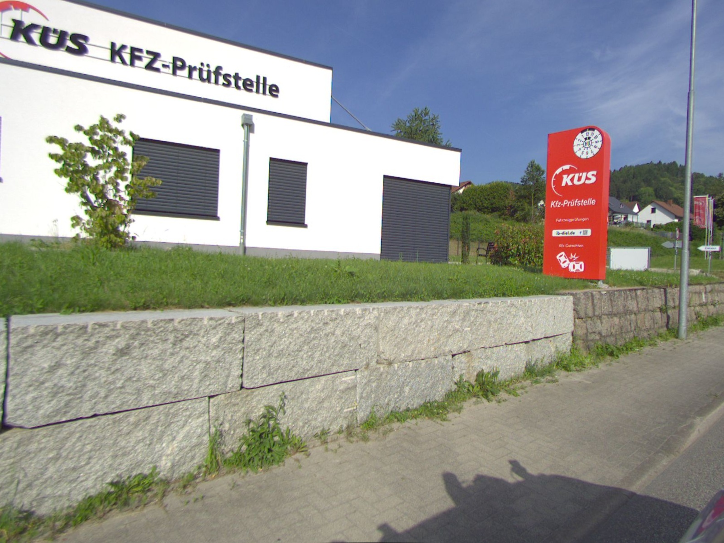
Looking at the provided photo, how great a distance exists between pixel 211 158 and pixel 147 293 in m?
7.28

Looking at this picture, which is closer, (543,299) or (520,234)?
(543,299)

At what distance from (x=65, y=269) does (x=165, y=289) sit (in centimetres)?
102

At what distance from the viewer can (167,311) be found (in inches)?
121

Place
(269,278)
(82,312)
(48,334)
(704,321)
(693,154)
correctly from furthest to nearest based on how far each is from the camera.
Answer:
(704,321) → (693,154) → (269,278) → (82,312) → (48,334)

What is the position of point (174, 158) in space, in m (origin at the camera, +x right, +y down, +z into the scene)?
(-3.94, -2.29, 9.56)

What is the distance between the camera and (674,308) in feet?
29.5

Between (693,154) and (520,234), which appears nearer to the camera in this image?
(693,154)

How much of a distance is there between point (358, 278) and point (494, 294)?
2079 millimetres

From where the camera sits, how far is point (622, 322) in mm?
7247

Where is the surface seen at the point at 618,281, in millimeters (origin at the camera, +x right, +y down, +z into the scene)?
(5248, 199, 9021)

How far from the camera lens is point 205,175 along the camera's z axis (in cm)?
984

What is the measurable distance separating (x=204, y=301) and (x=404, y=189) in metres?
9.20

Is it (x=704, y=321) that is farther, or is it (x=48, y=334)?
(x=704, y=321)

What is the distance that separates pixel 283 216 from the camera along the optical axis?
1063 cm

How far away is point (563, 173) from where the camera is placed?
9.38 m

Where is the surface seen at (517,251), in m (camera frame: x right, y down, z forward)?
(4.78, -0.58, 13.63)

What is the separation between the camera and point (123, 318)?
8.69 feet

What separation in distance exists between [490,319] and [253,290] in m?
2.68

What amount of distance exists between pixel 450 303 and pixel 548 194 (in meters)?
6.11

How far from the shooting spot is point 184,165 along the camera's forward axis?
962 cm

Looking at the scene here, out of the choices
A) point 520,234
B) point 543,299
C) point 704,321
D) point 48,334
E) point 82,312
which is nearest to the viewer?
point 48,334

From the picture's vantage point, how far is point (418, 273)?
615 centimetres
